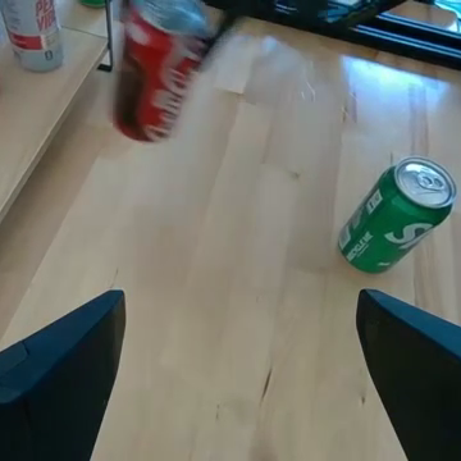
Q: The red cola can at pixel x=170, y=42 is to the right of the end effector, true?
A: nope
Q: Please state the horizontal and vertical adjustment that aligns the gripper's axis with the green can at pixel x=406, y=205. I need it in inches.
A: Aligning the claw with the green can at pixel x=406, y=205 in the end effector's frame takes 6.4 in to the right and 1.6 in down.
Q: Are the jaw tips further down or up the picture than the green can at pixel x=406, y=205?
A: In the picture, the jaw tips appear further down.
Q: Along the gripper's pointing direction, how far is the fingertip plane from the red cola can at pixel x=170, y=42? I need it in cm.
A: Close to 22.8 cm.
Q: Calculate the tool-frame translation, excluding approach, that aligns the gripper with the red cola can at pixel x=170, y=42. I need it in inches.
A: Shift 1.2 in to the left and 3.3 in up.
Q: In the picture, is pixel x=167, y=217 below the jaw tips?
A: Nope.
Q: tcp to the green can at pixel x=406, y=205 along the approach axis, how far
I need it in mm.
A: Roughly 238 mm.
